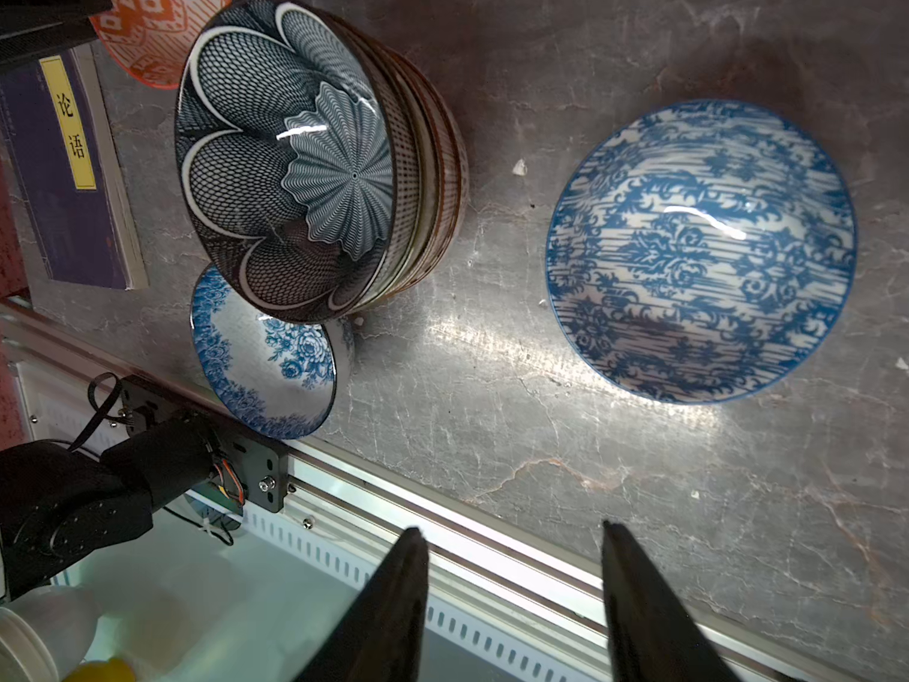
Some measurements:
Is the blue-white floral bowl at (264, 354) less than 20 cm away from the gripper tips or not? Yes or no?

no

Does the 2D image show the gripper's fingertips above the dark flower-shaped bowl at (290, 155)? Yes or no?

No.

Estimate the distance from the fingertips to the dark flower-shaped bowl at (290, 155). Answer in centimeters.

19.9 cm, roughly.

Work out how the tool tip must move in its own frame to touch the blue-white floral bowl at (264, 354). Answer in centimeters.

Move 18.8 cm to the left, 7.1 cm down and 20.1 cm forward.

